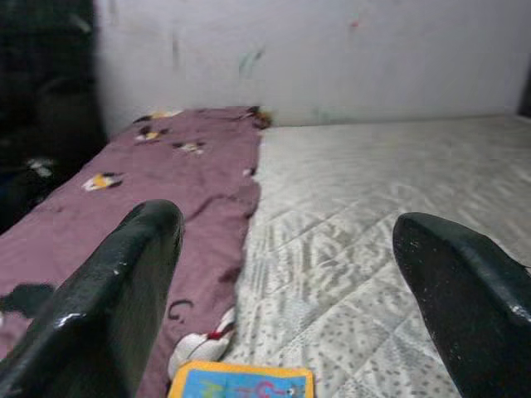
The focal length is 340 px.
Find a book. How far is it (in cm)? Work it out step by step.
Pixel: (241, 383)
Opposite edges: (173, 379), (314, 379)
Apparent size = 314 − 173 = 141 px
Actual size ≈ 18.7 cm
Depth = focal length × actual size ÷ apparent size = 340 × 18.7 ÷ 141 = 45.1 cm
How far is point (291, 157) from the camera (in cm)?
114.3
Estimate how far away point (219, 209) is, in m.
0.827
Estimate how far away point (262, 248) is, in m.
0.715
